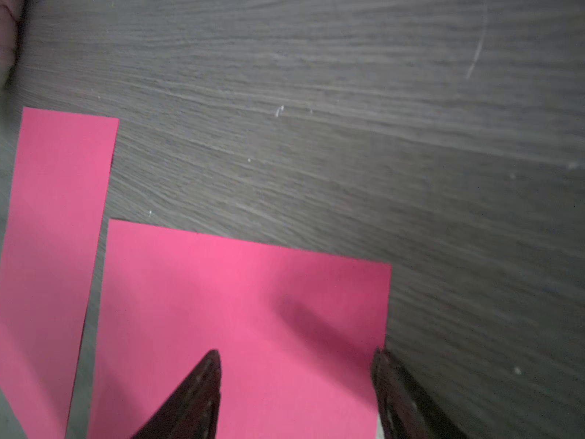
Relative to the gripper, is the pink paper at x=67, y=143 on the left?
yes
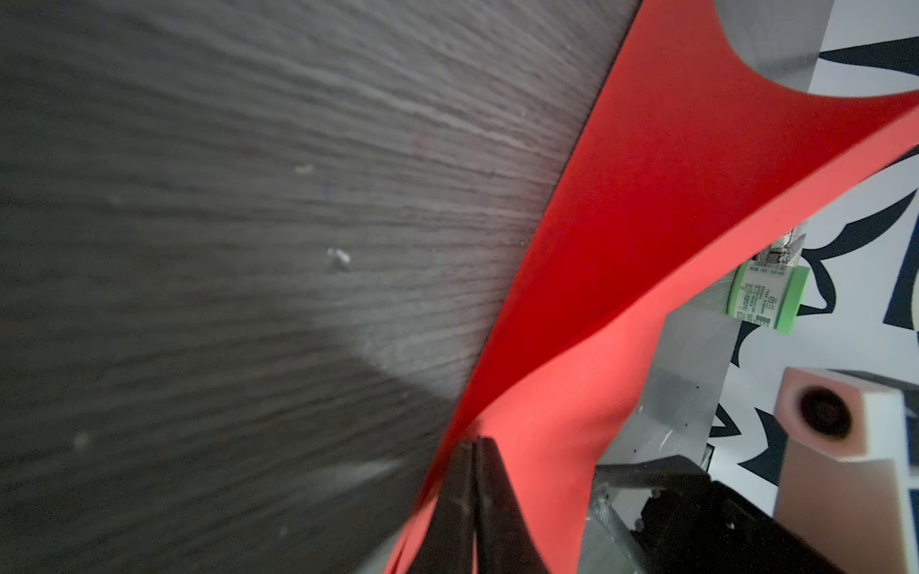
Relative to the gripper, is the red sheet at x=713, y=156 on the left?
no
